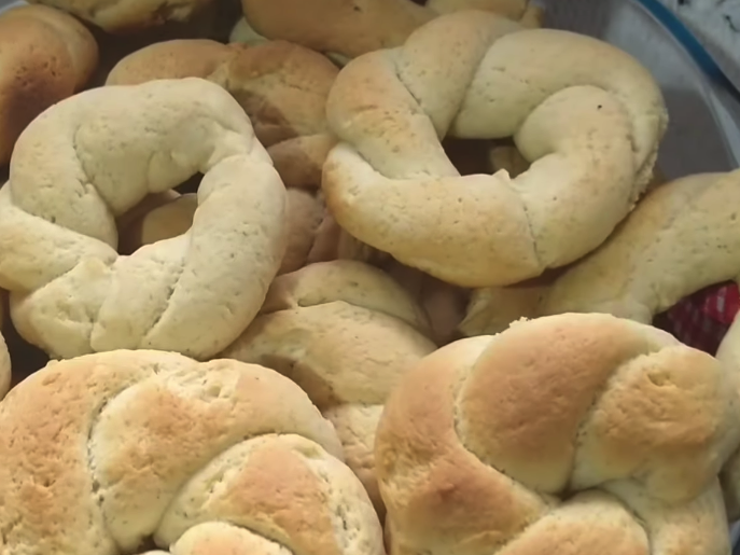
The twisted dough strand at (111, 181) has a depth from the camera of 0.333 m.
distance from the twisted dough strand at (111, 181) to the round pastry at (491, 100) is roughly 0.085 m
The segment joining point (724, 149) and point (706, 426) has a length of 0.101 m.
